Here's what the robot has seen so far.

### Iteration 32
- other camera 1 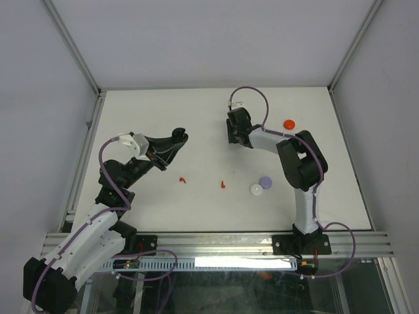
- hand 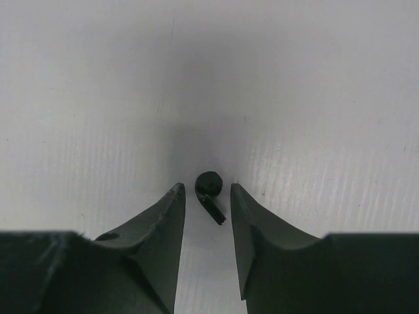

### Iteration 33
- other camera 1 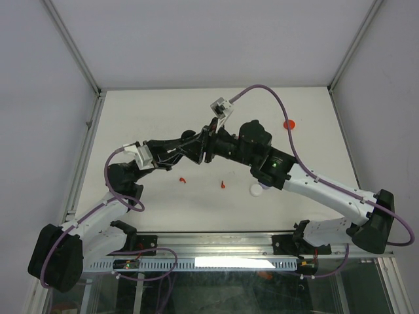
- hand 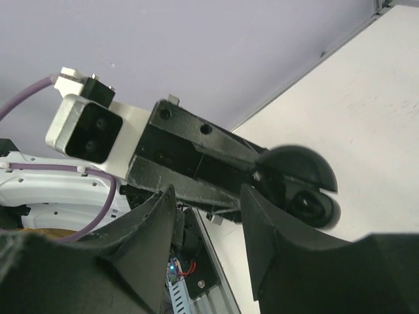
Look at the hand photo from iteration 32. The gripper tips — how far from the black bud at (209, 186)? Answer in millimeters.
The fingertips are 2 millimeters from the black bud at (209, 186).
